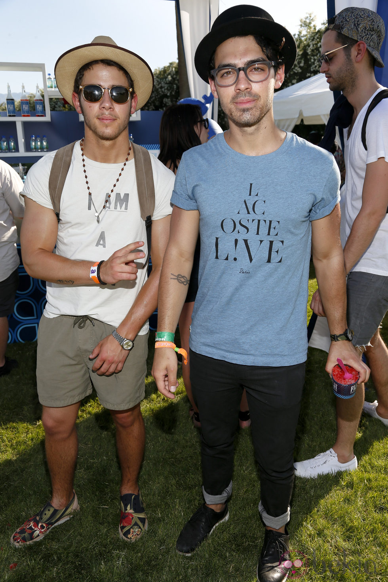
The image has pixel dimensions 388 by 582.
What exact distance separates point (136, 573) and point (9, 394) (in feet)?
7.26

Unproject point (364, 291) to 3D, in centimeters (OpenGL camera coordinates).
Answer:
(98, 0, -256)

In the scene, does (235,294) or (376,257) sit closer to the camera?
(235,294)

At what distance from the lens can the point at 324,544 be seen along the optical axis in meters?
2.29

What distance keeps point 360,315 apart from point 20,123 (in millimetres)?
8993

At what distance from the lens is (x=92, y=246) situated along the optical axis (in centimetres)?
214

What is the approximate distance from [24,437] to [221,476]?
5.79ft

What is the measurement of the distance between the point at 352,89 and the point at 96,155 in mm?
1586

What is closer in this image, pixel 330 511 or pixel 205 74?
pixel 205 74

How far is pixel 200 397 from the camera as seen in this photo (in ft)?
6.63

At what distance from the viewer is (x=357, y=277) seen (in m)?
2.59

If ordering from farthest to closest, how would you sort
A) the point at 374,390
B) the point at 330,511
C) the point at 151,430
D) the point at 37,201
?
1. the point at 374,390
2. the point at 151,430
3. the point at 330,511
4. the point at 37,201

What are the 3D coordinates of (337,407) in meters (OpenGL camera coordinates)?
(0.90, -0.73, -2.77)

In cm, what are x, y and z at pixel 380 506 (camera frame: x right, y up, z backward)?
(109, -125, -258)

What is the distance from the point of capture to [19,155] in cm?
945

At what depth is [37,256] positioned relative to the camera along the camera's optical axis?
6.85ft

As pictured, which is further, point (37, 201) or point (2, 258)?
point (2, 258)

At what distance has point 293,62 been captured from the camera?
190cm

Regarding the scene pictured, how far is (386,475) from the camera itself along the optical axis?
2.82 meters

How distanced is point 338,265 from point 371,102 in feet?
3.84

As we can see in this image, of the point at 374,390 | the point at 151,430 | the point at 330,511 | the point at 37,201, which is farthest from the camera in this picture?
the point at 374,390

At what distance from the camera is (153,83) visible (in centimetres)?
238

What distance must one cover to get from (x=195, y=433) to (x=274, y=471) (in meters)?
1.37
